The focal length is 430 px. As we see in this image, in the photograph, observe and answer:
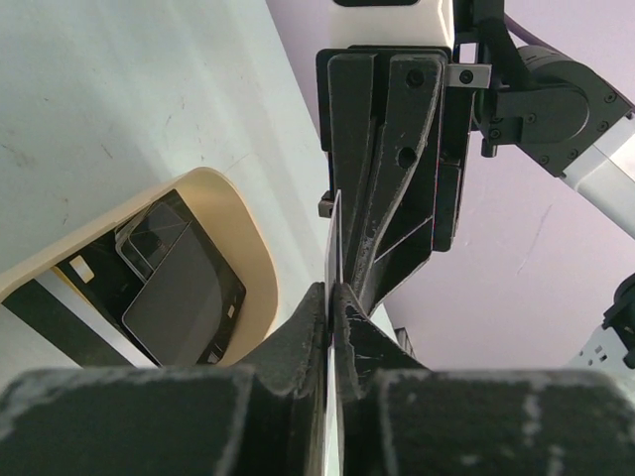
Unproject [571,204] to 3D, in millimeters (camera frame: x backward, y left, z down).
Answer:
(-666, -408, -53)

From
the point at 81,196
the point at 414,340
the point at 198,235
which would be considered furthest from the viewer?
the point at 414,340

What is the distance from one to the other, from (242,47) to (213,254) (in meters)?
0.301

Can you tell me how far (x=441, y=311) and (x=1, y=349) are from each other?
73.7cm

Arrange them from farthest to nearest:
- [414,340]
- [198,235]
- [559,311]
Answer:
1. [414,340]
2. [559,311]
3. [198,235]

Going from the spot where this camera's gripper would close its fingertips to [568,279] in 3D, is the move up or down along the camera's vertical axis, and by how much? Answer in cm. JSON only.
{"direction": "down", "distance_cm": 5.3}

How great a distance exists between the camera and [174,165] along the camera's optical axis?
288mm

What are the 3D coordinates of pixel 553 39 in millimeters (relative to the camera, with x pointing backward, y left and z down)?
(-588, -335, -283)

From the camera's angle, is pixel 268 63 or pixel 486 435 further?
pixel 268 63

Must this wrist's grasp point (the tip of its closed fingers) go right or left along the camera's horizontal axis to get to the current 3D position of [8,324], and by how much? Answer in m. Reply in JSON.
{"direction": "left", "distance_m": 0.108}

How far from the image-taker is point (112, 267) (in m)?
0.193

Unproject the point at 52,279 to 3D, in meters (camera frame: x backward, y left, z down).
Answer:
(-0.159, 0.097, 0.015)

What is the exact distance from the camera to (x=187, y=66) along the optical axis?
34.2cm

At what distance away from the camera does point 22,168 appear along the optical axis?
0.610 ft

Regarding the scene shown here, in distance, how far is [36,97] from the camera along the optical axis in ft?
0.664

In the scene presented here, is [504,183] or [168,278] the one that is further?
[504,183]

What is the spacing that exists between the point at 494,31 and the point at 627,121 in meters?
0.100

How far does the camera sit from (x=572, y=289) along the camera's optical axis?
0.718 m

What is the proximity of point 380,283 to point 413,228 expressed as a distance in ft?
0.103

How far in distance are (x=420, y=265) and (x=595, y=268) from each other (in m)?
0.637

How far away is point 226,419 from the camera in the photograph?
3.2cm

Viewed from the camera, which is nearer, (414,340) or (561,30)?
(561,30)

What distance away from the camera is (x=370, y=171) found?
18.6 centimetres

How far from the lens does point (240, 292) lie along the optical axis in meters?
0.275

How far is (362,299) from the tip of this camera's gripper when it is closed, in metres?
0.035

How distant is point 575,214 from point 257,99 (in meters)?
0.537

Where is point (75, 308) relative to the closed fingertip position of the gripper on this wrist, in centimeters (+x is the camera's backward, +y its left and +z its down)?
(-1.5, 9.6, 0.9)
